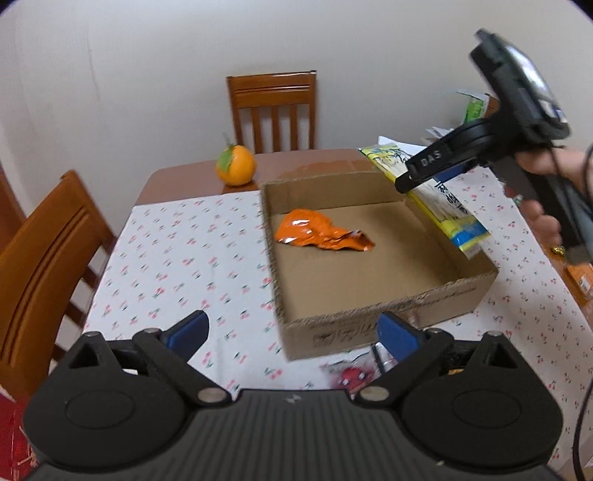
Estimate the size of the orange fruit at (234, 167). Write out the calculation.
True size: about 7.7 cm
Endpoints: (223, 181), (249, 151)
Apparent size = sqrt((249 - 223)^2 + (181 - 151)^2) = 40 px
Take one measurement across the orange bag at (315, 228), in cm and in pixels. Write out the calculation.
True size: about 12.0 cm
Endpoints: (280, 225), (365, 234)
Apparent size = sqrt((365 - 280)^2 + (234 - 225)^2) = 85 px
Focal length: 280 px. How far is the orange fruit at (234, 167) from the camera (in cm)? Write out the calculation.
Distance from the camera = focal length * true size / apparent size = 280 * 7.7 / 40 = 53.9 cm
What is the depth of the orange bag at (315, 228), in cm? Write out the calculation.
Distance from the camera = focal length * true size / apparent size = 280 * 12.0 / 85 = 39.5 cm
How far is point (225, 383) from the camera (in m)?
0.26
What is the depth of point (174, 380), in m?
0.06
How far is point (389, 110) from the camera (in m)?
1.23
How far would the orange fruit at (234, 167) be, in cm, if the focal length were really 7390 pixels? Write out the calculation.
Distance from the camera = focal length * true size / apparent size = 7390 * 7.7 / 40 = 1422.6 cm
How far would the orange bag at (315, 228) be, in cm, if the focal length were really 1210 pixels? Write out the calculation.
Distance from the camera = focal length * true size / apparent size = 1210 * 12.0 / 85 = 170.8 cm
